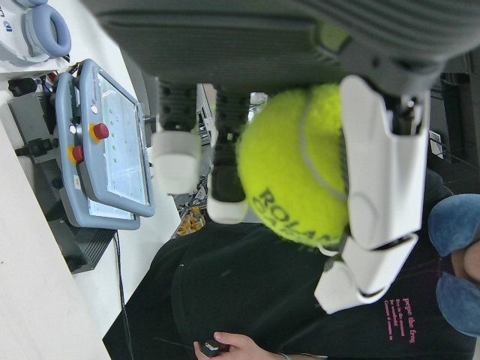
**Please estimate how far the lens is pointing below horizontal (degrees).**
7°.

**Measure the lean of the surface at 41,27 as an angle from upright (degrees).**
65°.

